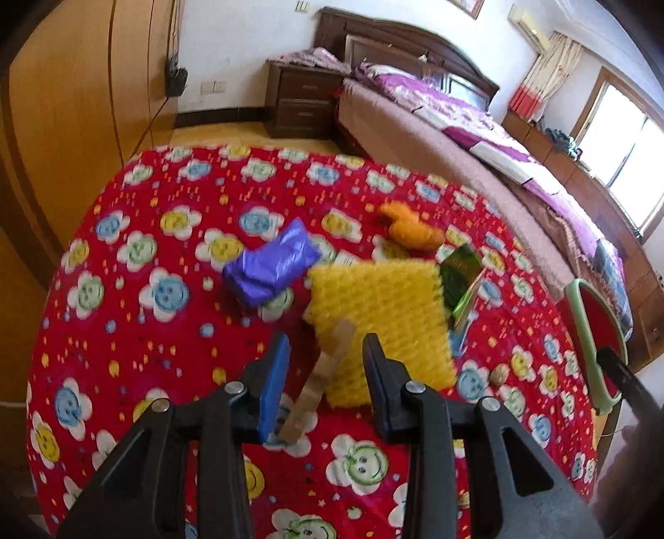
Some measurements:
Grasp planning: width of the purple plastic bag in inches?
1.3 inches
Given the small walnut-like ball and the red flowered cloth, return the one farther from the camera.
The red flowered cloth
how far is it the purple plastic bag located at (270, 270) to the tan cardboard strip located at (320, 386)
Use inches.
3.0 inches
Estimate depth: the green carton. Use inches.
5.8 inches
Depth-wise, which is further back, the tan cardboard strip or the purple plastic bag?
The purple plastic bag
